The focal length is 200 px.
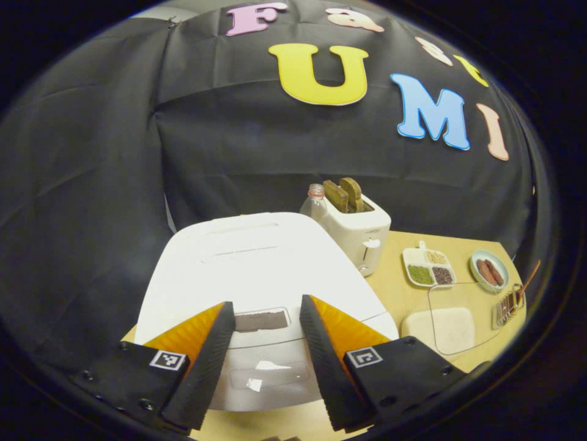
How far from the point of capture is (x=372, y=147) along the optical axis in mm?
632

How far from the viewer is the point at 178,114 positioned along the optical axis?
0.62 meters

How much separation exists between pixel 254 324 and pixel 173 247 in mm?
176

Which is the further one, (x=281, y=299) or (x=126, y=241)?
(x=126, y=241)

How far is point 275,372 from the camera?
10.5 centimetres

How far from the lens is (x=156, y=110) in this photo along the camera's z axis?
23.68 inches

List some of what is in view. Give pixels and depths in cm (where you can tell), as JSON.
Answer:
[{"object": "dark display panel", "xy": [261, 320], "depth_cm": 14.9}, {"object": "pale release button", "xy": [270, 375]}, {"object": "white rounded rice cooker", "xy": [252, 269], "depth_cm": 21.2}]

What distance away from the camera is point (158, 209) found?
716 mm

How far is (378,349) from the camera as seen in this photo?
0.232 feet

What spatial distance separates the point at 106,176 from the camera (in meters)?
0.45

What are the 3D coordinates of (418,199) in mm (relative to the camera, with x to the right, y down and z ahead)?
(524, -100, 688)

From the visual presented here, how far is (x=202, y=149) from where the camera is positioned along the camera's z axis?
69.2 centimetres

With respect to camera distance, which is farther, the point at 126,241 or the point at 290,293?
the point at 126,241

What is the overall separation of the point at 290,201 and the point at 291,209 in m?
0.04

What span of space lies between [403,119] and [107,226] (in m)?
1.19

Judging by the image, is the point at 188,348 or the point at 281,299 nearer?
the point at 188,348

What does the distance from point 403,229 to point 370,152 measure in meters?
0.40

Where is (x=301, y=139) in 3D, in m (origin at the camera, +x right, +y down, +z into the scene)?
(0.038, -0.327, 0.650)
